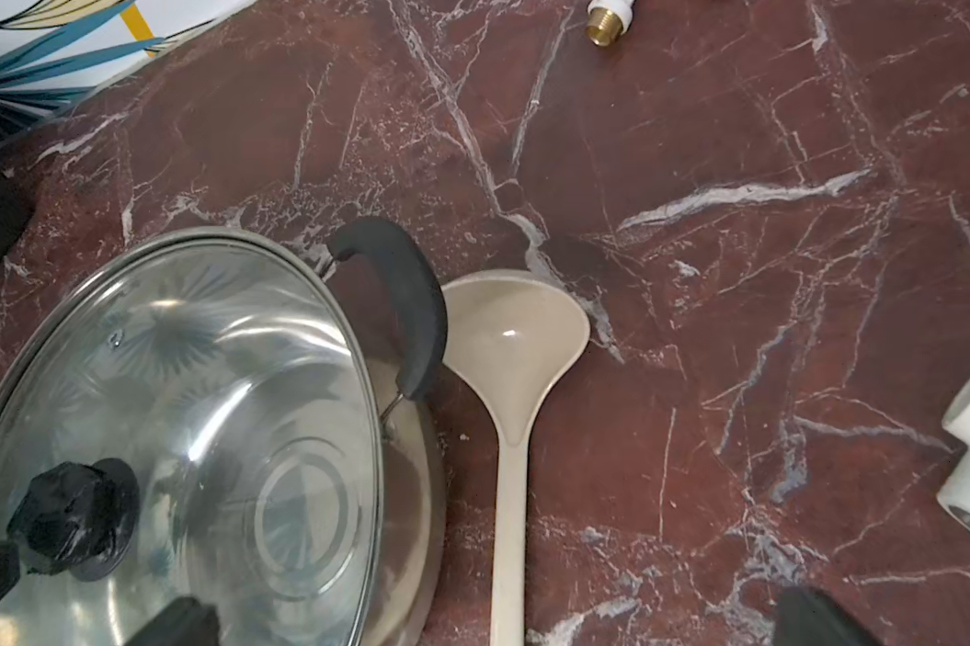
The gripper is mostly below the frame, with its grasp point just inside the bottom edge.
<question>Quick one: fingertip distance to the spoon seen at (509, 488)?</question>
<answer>247 mm, roughly.</answer>
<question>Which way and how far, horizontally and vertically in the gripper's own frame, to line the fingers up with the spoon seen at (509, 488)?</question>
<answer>It's 9 mm to the right and 160 mm down in the gripper's frame.</answer>
